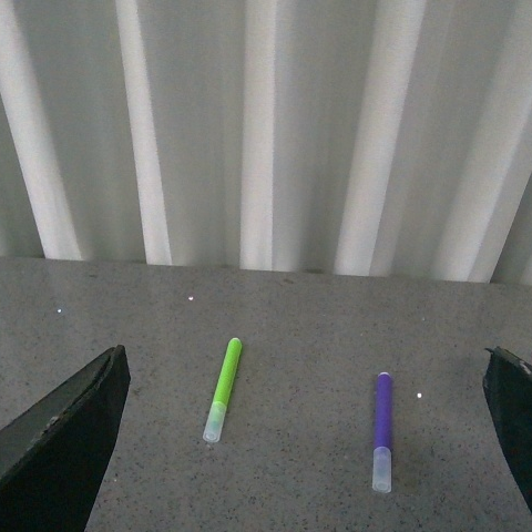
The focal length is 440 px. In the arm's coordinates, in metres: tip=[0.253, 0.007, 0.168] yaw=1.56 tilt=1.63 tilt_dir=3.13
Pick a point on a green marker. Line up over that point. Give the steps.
Green marker: pixel (214, 423)
Spot straight below the gripper: below the image
Offset right in the image ≈ -0.047 m
Offset up in the image ≈ 0.232 m
Image right, in the arm's axes = (cos(yaw), sin(yaw)) = (cos(1.56), sin(1.56)) = (0.011, 1.000)
Image up, in the arm's axes = (-sin(yaw), cos(yaw)) = (-1.000, 0.011)
Move = offset right × image right + offset up × image up = -0.047 × (0.011, 1.000) + 0.232 × (-1.000, 0.011) = (-0.233, -0.044) m
Target = tip + move = (0.253, 0.007) + (-0.233, -0.044) = (0.020, -0.037) m
Distance to move = √((-0.233)² + (-0.044)²) = 0.237 m
Lined up already (within 0.02 m)? 0.237 ≥ 0.02, so no
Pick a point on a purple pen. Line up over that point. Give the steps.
Purple pen: pixel (385, 394)
Spot straight below the gripper: below the image
Offset right in the image ≈ 0.127 m
Offset up in the image ≈ 0.273 m
Image right, in the arm's axes = (cos(yaw), sin(yaw)) = (cos(1.56), sin(1.56)) = (0.011, 1.000)
Image up, in the arm's axes = (-sin(yaw), cos(yaw)) = (-1.000, 0.011)
Move = offset right × image right + offset up × image up = 0.127 × (0.011, 1.000) + 0.273 × (-1.000, 0.011) = (-0.272, 0.130) m
Target = tip + move = (0.253, 0.007) + (-0.272, 0.130) = (-0.019, 0.137) m
Distance to move = √((-0.272)² + 0.130²) = 0.301 m
Lined up already (within 0.02 m)? 0.301 ≥ 0.02, so no
